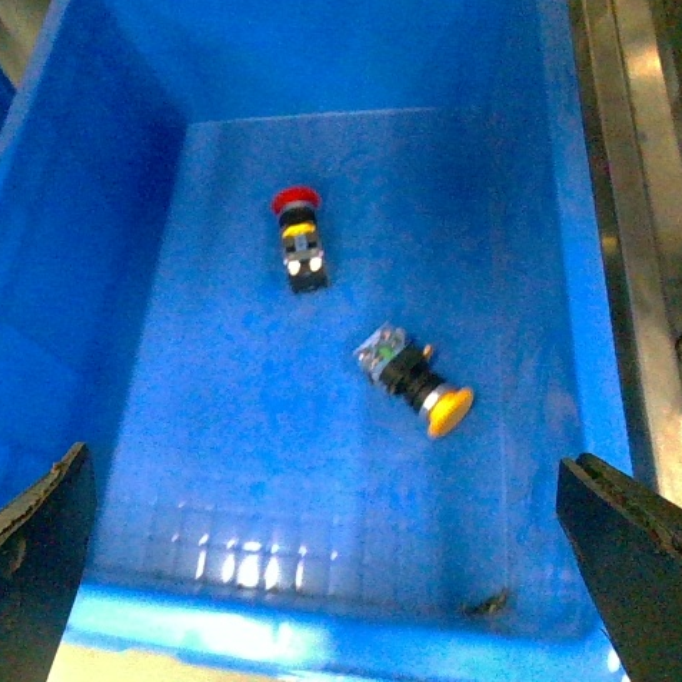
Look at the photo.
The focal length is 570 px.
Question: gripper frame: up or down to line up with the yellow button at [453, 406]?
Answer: Down.

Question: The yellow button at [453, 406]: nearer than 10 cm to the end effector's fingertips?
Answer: No.

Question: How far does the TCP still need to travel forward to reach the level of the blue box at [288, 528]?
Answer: 18.4 cm.

